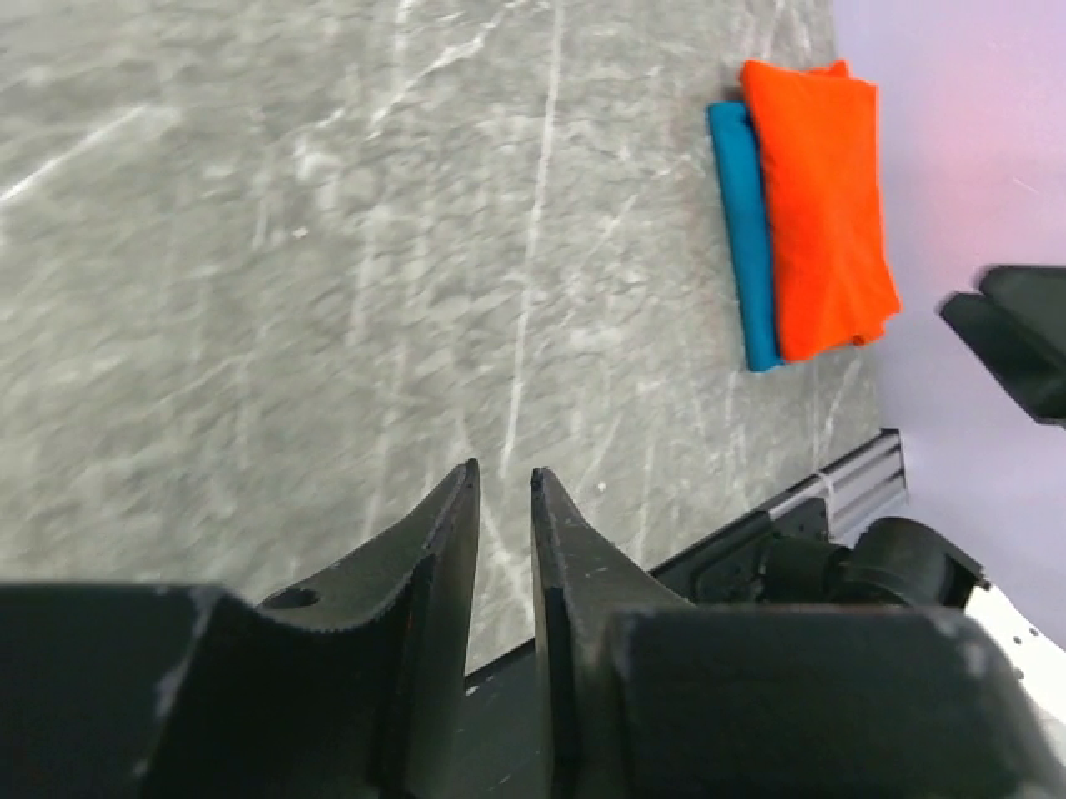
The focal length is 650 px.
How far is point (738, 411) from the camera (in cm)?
53.9
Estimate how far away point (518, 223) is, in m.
0.397
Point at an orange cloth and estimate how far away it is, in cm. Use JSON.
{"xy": [816, 117], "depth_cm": 52.4}
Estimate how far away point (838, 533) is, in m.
0.642
